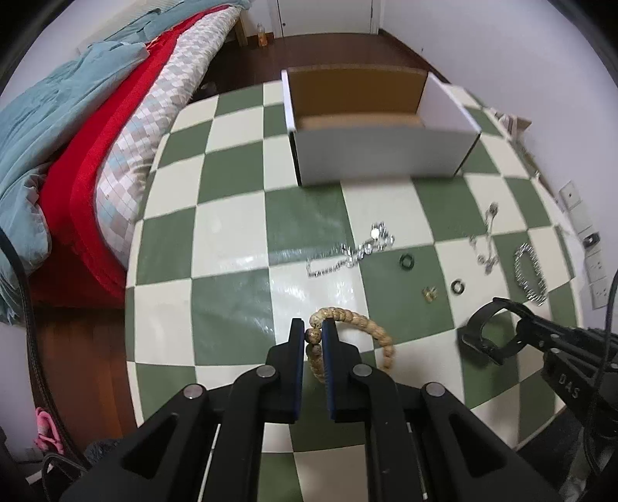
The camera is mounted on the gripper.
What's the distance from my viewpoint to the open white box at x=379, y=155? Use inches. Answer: 7.6 inches
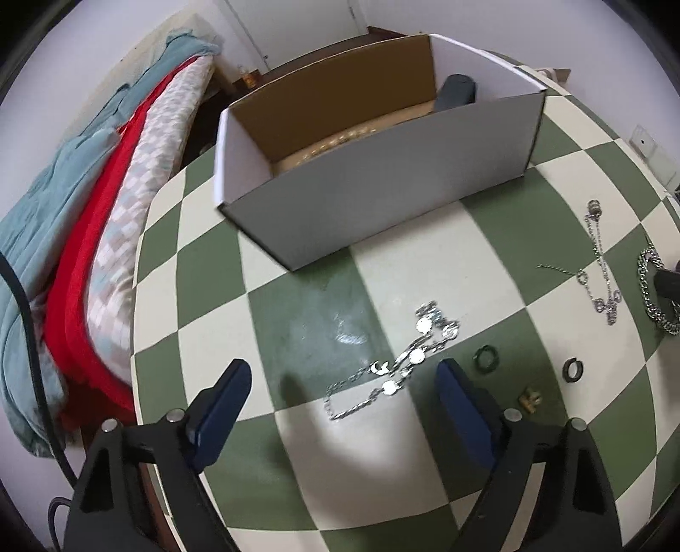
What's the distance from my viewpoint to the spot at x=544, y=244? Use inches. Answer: 4.8 inches
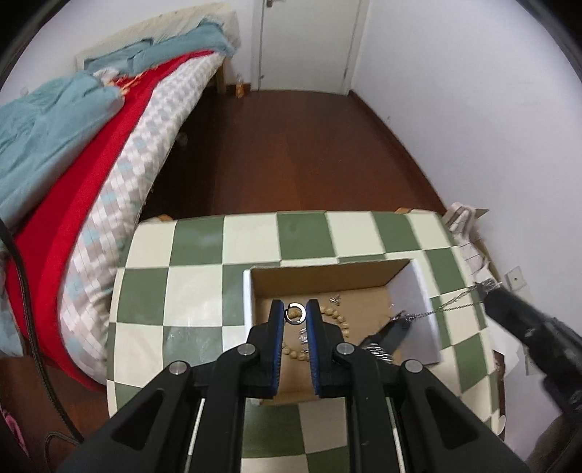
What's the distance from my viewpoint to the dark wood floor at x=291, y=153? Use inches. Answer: 45.4 inches
